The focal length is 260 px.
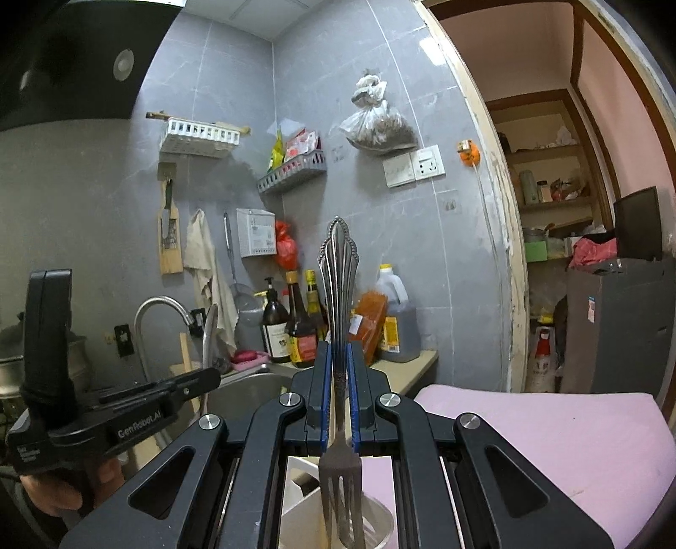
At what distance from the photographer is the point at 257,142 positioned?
887 mm

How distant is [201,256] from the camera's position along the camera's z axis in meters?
0.666

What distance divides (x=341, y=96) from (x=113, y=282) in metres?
0.914

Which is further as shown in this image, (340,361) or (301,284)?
(301,284)

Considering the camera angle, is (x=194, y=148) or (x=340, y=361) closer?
(x=340, y=361)

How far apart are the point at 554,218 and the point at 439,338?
1.475 metres

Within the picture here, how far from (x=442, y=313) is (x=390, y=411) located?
2.044 feet

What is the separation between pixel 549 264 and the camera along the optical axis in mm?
1317

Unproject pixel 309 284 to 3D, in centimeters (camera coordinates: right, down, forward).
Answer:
(-8.3, 0.6, 84.4)

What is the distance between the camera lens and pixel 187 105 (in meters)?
0.651

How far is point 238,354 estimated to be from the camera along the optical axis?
0.744 metres

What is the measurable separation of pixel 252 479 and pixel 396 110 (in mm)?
765

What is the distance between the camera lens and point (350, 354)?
0.109m

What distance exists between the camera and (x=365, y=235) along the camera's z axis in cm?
75.9

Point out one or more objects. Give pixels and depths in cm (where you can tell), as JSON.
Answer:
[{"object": "holder", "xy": [303, 515]}, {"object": "metal fork", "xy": [339, 464], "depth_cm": 9.7}]

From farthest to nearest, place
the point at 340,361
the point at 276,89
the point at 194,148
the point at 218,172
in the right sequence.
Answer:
the point at 276,89, the point at 218,172, the point at 194,148, the point at 340,361

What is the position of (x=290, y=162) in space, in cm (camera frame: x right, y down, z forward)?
(-14.2, -38.2, 76.3)

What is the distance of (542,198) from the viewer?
1.285 m
